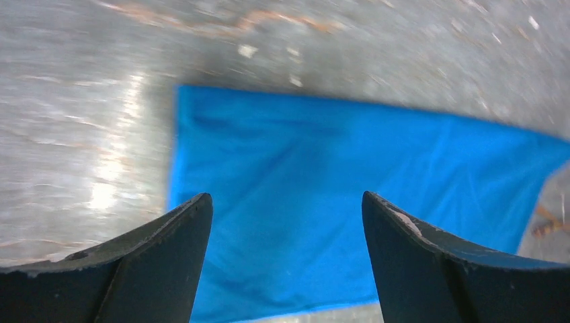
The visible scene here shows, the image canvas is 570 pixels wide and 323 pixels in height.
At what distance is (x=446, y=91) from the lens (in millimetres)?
307

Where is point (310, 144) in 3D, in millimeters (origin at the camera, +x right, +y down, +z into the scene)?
(20, -17, 268)

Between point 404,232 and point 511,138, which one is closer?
point 404,232

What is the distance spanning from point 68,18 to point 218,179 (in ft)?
0.488

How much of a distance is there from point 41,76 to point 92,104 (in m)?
0.032

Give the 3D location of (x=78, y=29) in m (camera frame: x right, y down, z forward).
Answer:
(-0.138, -0.087, 0.189)

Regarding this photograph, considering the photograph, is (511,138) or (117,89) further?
(511,138)

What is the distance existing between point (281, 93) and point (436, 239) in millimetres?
188

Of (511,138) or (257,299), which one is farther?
(511,138)

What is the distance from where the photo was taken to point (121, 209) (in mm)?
230

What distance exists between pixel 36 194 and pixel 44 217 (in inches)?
0.75

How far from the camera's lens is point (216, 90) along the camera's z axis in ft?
0.748

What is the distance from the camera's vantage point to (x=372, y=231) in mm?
130

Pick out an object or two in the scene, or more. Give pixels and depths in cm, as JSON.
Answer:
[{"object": "napkin", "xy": [349, 195], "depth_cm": 30.1}]

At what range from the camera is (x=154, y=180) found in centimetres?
23.2

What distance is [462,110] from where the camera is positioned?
322 mm

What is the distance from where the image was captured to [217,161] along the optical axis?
243 mm

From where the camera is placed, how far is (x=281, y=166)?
265 mm
